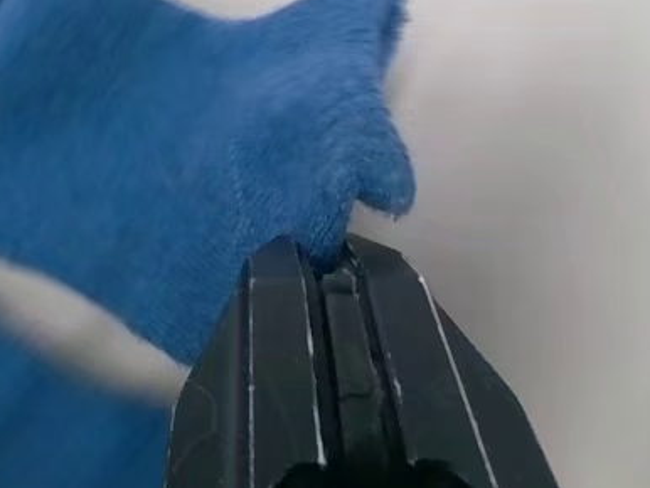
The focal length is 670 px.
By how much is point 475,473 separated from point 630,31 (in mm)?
164

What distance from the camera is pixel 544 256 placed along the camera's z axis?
0.152m

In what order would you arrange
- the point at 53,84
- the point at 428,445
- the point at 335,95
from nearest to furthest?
the point at 428,445 → the point at 335,95 → the point at 53,84

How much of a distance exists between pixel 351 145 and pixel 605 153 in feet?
0.314

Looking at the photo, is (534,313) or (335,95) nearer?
(335,95)

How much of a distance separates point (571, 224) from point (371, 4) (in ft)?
0.226

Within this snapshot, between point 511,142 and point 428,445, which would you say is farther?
point 511,142

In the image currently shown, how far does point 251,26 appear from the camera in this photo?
141mm

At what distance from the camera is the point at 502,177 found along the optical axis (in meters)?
0.163

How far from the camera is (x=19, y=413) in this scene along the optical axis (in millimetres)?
127

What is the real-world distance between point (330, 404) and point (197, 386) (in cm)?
1.3

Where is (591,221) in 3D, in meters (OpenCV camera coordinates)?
(0.059, -0.005, 0.156)

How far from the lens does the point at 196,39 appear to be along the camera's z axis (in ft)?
0.465

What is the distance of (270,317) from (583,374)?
0.089 m

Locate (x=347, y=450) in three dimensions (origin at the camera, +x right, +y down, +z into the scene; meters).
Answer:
(0.002, 0.018, 0.062)

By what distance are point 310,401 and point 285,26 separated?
9.2cm

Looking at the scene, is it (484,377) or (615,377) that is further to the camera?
(615,377)

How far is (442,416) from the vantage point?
6.3cm

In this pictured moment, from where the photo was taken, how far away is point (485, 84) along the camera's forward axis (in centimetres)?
17.8

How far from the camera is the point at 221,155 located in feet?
0.376

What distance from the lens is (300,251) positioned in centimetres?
9.0

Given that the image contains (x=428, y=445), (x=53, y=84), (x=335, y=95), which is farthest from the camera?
(x=53, y=84)

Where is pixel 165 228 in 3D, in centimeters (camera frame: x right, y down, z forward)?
(-2.9, -0.3, 11.9)
